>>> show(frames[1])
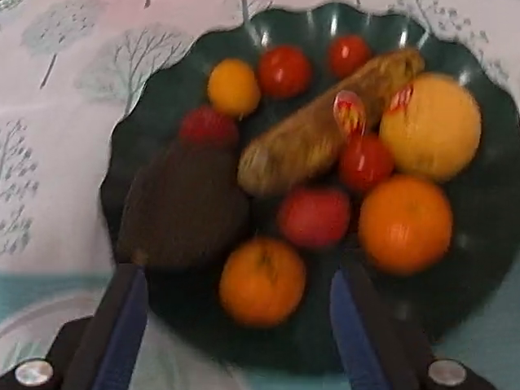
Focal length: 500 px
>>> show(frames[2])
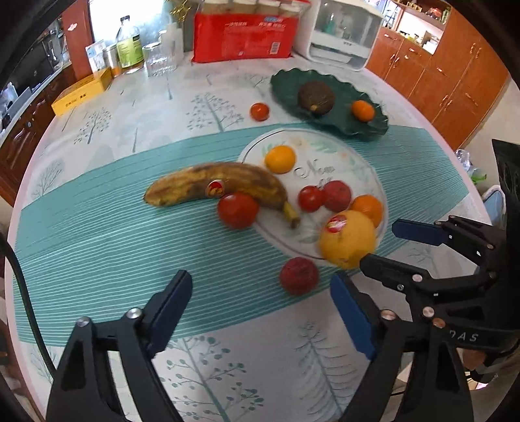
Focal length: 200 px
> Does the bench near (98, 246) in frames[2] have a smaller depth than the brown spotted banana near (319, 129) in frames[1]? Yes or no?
Yes
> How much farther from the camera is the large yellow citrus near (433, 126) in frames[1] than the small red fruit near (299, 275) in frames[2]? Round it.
8 centimeters
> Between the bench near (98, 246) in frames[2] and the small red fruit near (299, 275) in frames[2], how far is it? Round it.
About 21 centimeters
